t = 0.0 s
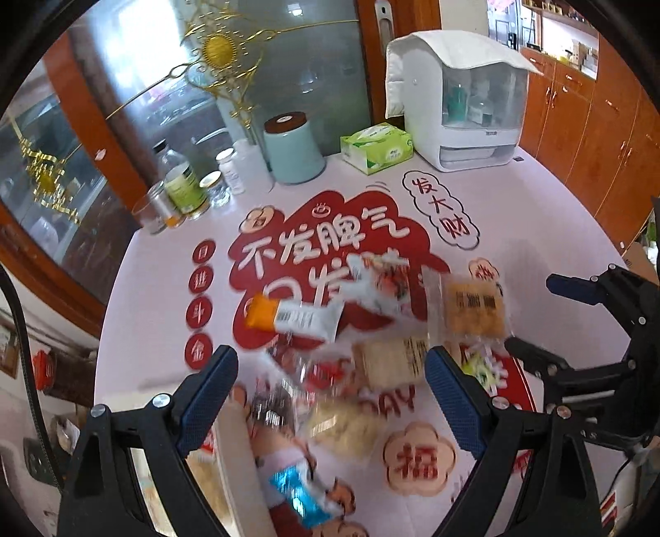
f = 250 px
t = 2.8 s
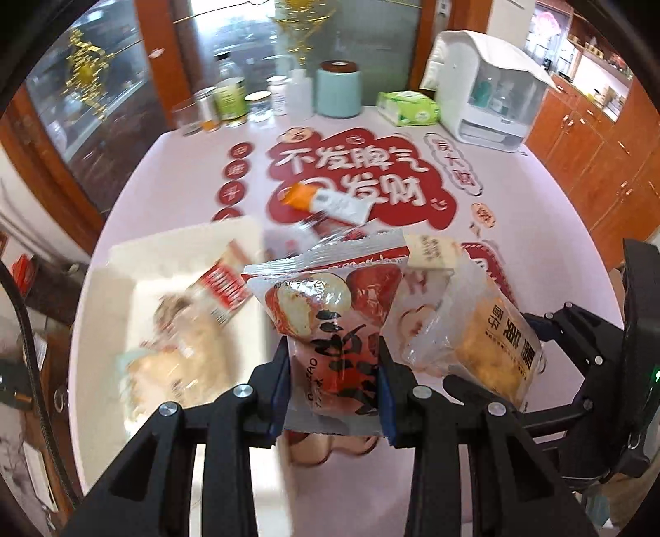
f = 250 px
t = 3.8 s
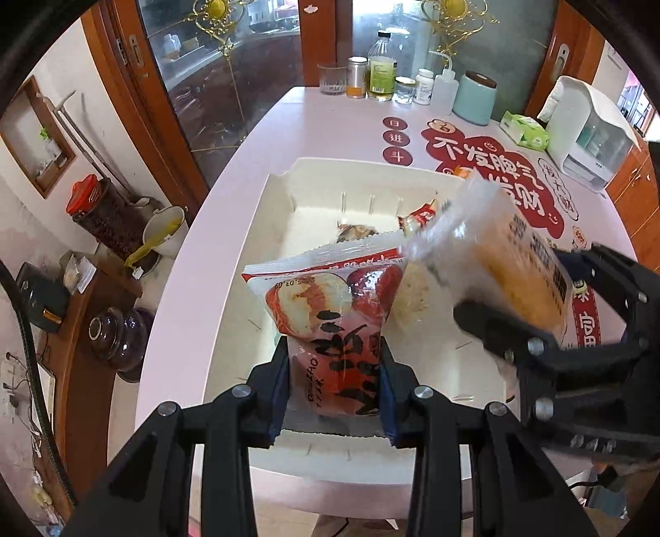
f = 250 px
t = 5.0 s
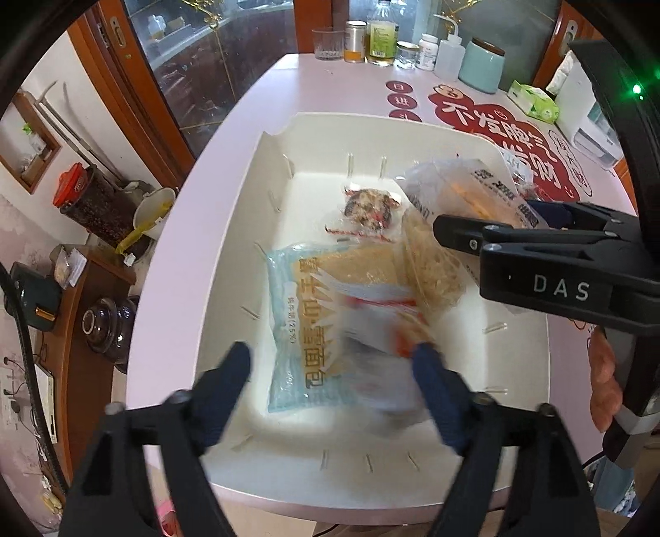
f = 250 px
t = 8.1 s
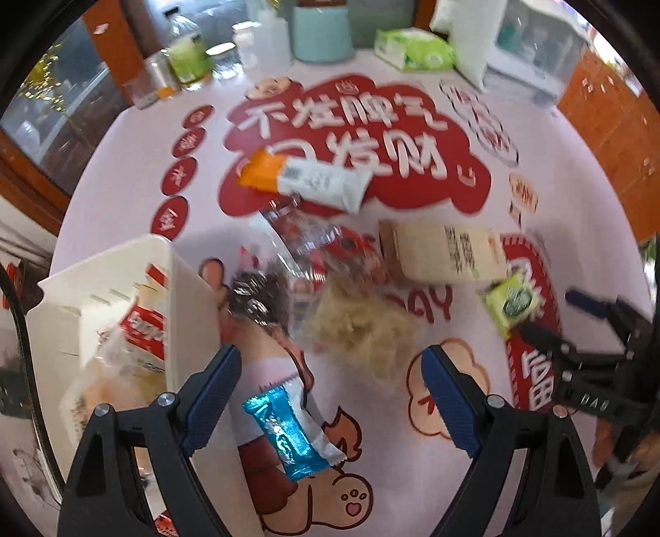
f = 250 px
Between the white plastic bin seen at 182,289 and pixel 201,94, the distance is 418mm.
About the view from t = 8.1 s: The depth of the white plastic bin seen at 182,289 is 139mm.
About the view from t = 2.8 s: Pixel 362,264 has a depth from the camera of 104mm.
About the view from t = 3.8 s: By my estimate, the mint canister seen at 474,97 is 431mm from the camera.
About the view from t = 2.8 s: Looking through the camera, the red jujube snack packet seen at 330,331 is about 99mm away.
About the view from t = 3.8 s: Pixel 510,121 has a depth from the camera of 456mm.
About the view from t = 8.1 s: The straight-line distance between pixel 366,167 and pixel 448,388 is 235mm.
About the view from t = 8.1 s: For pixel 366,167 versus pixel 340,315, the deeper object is pixel 366,167.
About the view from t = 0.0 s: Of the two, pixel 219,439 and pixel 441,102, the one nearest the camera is pixel 219,439.
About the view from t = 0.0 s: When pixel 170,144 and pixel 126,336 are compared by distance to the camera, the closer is pixel 126,336.
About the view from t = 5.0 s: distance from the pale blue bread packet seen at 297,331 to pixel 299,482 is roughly 115mm
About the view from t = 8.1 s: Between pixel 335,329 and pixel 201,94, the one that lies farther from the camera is pixel 201,94.
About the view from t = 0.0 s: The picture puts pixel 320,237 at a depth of 414mm.
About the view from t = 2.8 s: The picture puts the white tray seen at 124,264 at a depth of 268mm.
